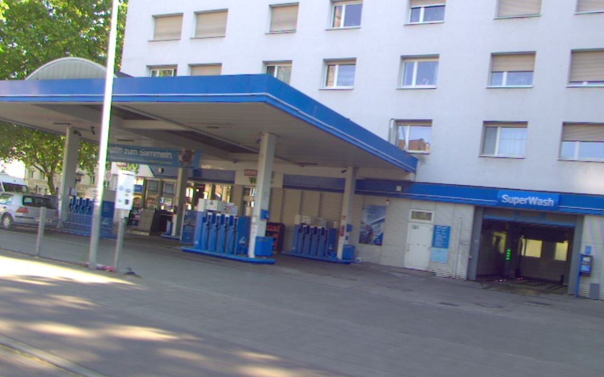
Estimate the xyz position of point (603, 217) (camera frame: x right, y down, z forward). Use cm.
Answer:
(1152, 101, 1863)

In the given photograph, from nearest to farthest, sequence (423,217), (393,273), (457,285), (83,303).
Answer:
(83,303)
(457,285)
(393,273)
(423,217)

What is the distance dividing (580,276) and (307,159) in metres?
12.3

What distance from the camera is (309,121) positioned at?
15.2 m

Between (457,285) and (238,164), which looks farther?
(238,164)

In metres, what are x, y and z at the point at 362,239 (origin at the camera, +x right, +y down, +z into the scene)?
(2.80, 2.30, 24.00)

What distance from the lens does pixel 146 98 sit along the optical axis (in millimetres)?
15881

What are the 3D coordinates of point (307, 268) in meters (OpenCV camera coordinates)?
(0.20, 2.74, 18.61)

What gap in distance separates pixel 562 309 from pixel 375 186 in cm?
1096

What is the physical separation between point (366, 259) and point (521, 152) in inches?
322

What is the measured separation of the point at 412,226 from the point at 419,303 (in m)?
10.6

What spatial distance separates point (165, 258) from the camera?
627 inches

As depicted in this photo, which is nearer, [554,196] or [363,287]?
[363,287]

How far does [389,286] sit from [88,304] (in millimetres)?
9940

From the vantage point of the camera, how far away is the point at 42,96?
18.4 m

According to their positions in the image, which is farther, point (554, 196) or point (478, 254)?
point (478, 254)

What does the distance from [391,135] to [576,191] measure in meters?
7.67

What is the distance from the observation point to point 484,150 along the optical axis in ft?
71.1

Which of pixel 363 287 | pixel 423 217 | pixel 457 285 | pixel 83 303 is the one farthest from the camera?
pixel 423 217

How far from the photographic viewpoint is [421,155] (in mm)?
22828

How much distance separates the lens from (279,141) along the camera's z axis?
19.8 metres

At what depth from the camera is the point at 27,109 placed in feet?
69.4

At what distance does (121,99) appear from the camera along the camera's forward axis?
53.8 ft
